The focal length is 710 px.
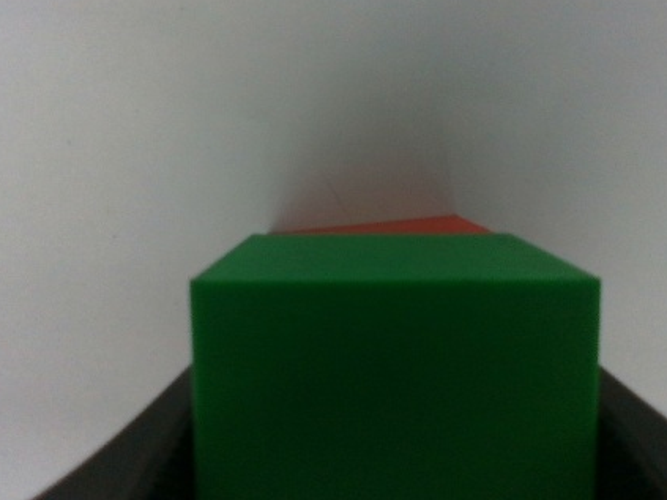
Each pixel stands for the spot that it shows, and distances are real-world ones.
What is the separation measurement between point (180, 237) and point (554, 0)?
0.110 metres

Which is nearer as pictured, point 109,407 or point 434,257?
point 434,257

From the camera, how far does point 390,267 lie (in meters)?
0.103

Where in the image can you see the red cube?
(393, 227)

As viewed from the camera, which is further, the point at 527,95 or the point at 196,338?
the point at 527,95

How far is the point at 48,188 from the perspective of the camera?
0.174 metres

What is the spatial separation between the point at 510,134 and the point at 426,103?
23 millimetres

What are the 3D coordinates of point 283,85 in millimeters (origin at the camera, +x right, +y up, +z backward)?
(-12, 40, -176)

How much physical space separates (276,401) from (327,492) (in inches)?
0.56

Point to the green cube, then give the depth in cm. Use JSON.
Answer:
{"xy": [393, 384], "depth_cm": 9.3}

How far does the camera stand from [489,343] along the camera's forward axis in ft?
0.311

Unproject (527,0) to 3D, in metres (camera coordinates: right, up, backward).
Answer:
(0.048, 0.062, -0.177)

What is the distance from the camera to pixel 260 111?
0.576 ft

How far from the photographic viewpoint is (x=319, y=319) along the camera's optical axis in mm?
92

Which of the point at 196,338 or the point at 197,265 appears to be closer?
the point at 196,338

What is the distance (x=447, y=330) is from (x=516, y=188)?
0.097m

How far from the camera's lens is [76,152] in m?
0.173

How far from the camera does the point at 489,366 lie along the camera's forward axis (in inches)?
3.73

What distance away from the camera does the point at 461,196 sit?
0.590 ft
